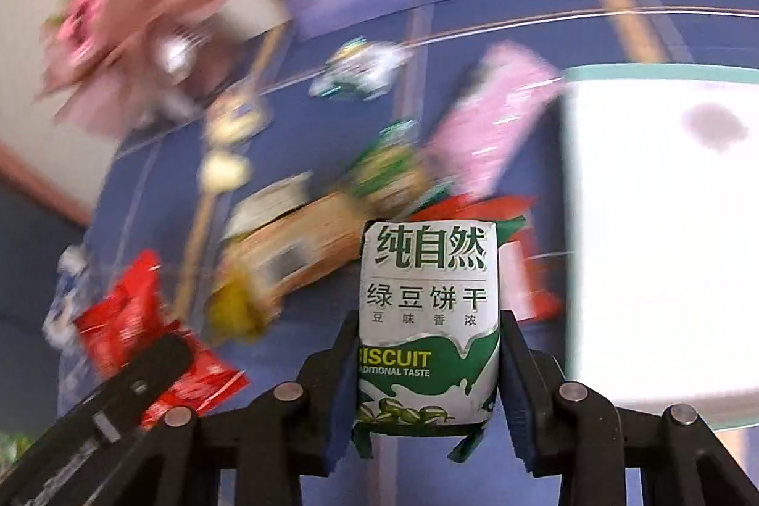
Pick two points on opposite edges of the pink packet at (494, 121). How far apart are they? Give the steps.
Real size ≈ 5.2 cm
Edges: (460, 98), (523, 141)
Apparent size = √((523 - 460)² + (141 - 98)²) = 76 px
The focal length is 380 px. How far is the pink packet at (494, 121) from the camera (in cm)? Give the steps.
Depth = focal length · real size / apparent size = 380 · 5.2 / 76 = 26.0 cm
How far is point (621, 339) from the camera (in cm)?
18.8
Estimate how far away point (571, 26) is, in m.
0.296
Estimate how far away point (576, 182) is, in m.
0.210
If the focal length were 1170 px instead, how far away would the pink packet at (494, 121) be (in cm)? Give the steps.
Depth = focal length · real size / apparent size = 1170 · 5.2 / 76 = 80.1 cm
